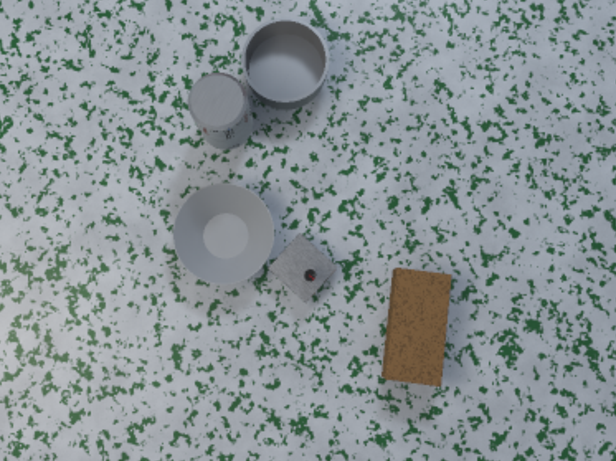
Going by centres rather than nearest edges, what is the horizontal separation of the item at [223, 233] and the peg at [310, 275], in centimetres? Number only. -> 11
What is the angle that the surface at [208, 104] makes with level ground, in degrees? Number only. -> 0
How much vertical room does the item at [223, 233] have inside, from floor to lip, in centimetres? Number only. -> 4
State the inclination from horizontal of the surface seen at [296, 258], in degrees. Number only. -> 0
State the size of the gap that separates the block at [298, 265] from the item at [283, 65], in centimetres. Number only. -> 15
